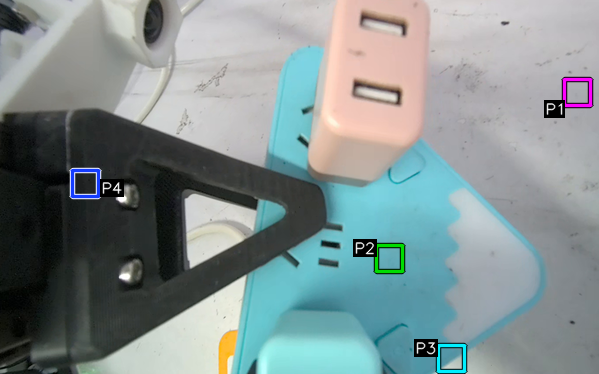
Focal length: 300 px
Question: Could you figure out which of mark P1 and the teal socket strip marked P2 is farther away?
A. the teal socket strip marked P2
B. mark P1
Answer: B

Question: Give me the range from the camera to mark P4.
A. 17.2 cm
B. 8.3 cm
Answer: B

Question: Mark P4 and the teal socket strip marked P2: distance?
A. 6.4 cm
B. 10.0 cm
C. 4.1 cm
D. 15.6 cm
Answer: B

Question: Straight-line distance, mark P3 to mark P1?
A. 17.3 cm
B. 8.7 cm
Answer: A

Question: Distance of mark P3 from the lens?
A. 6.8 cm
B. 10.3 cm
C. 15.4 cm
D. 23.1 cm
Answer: B

